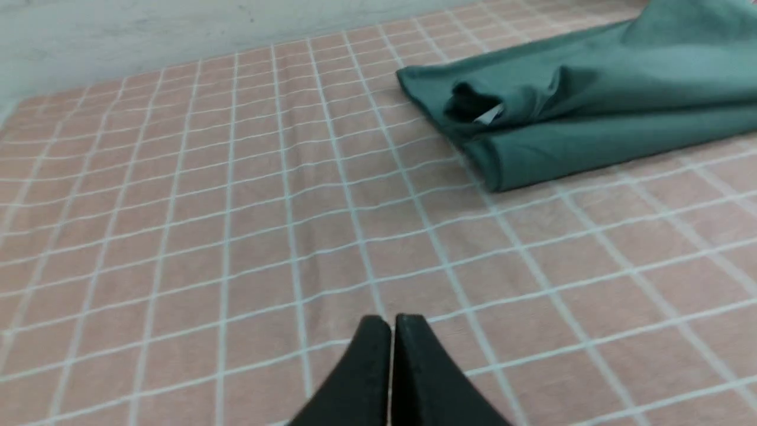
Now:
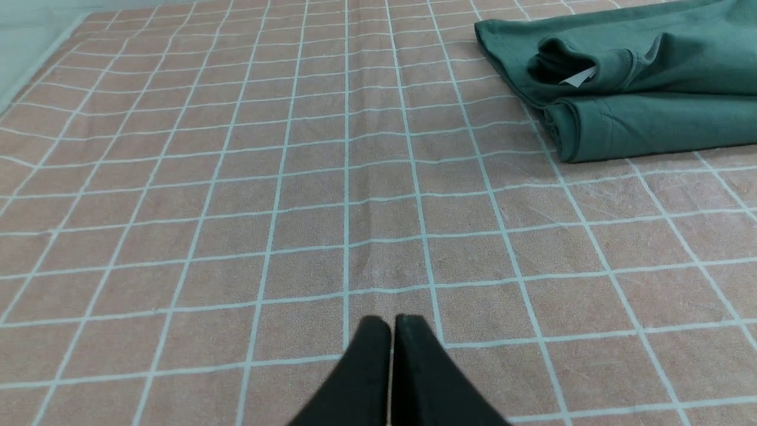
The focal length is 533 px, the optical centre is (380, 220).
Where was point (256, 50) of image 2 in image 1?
[190, 119]
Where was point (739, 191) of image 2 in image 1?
[658, 197]
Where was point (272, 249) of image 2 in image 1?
[227, 317]
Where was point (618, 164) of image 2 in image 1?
[543, 187]
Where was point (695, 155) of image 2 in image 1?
[612, 169]
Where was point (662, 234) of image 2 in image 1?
[592, 247]
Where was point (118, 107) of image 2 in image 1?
[55, 194]
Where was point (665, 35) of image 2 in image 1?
[562, 68]
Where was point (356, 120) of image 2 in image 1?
[294, 176]
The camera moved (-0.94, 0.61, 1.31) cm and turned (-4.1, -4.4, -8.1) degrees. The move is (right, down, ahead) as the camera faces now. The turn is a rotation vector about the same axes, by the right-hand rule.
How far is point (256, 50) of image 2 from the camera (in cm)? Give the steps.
Same point in image 1: (190, 119)
Lens distortion: small
With the camera's turn undone = (190, 119) rotated by (4.1, 4.4, 8.1) degrees = (250, 59)
Shift in y = 59 − 50 = 9 px, too small to triangulate
Estimated depth ≈ 57.7 cm
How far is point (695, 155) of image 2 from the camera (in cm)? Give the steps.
Same point in image 1: (612, 169)
Lens distortion: small
With the camera's turn undone = (612, 169) rotated by (4.1, 4.4, 8.1) degrees = (672, 165)
Shift in x = 672 − 695 = -23 px
Pixels from centre = 672 − 380 = 292 px
Depth = (focal length × move right − pixels from centre × move ahead) ÷ shift = (533 × (-0.94) − 292 × 1.31) ÷ (-23) = (-501.02 − 382.52) ÷ (-23) = -883.54 ÷ (-23) = 38.4 cm
